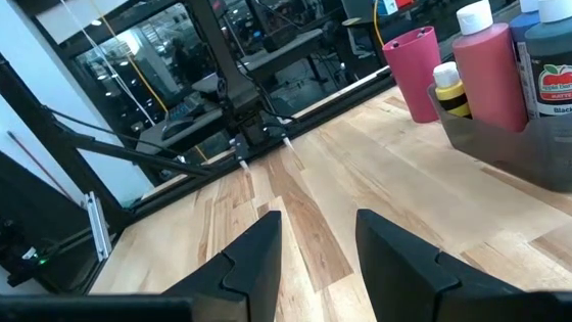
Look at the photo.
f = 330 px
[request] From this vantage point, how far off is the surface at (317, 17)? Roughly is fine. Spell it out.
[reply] three hundred seventy-eight centimetres
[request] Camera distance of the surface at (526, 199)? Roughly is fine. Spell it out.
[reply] thirty centimetres
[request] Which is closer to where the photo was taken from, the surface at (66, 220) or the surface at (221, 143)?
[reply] the surface at (221, 143)
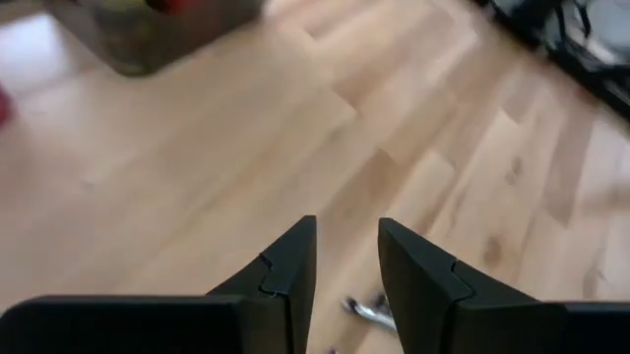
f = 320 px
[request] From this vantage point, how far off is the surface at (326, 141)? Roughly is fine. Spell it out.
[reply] thirty-one centimetres
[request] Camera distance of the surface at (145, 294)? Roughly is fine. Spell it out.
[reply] twenty-one centimetres
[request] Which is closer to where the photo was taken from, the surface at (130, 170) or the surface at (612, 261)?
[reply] the surface at (130, 170)
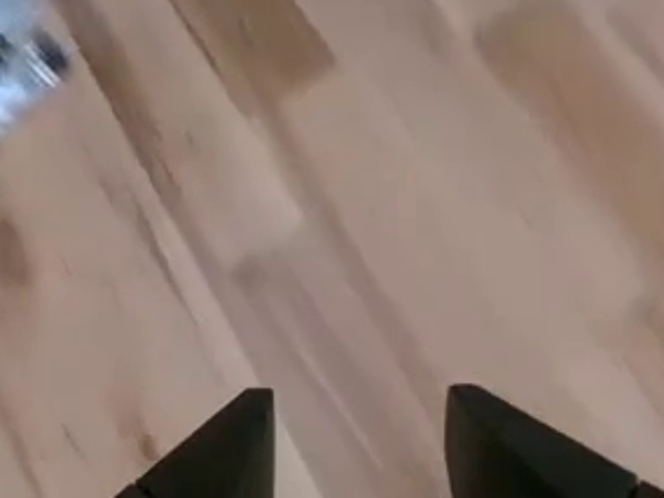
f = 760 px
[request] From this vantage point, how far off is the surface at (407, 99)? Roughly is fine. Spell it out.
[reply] twenty-nine centimetres
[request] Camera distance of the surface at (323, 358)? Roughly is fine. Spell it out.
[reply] twenty-six centimetres
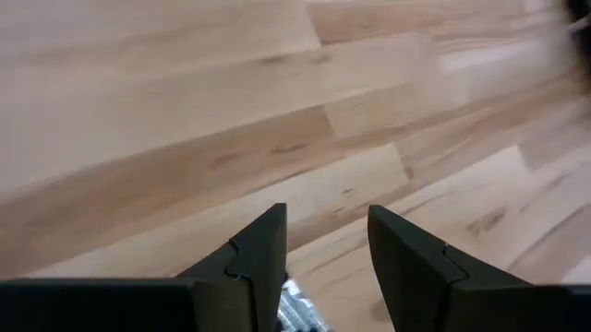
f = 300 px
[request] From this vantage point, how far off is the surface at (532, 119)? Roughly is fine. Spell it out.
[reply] thirty-two centimetres
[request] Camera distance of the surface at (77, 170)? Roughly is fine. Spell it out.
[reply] sixteen centimetres
